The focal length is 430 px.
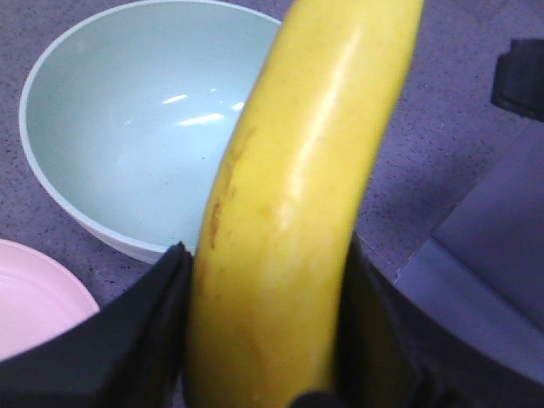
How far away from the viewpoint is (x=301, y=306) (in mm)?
98

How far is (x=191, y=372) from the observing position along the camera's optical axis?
106 mm

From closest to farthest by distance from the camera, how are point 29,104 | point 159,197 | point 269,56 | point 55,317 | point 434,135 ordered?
point 269,56, point 29,104, point 55,317, point 159,197, point 434,135

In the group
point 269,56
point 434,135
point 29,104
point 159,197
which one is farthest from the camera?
point 434,135

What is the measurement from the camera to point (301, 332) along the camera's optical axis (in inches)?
3.86

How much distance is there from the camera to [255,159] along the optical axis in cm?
10.0

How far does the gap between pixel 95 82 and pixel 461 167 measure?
317 millimetres

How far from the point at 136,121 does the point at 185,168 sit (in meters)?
0.05

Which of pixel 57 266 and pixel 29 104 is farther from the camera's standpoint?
pixel 57 266

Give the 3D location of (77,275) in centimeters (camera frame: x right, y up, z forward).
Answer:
(-12.6, -4.6, 28.2)

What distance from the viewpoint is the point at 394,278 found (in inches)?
12.71

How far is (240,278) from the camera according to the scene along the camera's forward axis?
97 mm

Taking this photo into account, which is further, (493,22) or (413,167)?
(493,22)

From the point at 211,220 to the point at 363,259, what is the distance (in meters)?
0.04

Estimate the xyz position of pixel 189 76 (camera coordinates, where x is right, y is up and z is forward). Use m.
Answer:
(-0.065, 0.101, 0.334)

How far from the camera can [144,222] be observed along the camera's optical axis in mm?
294

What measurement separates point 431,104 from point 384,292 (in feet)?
1.25

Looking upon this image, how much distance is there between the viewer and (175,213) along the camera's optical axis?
0.31 metres

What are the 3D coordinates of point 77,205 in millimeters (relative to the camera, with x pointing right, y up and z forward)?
(-113, -1, 249)

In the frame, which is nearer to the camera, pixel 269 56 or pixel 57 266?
pixel 269 56

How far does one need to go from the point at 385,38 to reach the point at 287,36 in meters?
0.03

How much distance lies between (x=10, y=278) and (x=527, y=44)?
296 millimetres

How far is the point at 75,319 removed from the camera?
9.89 inches
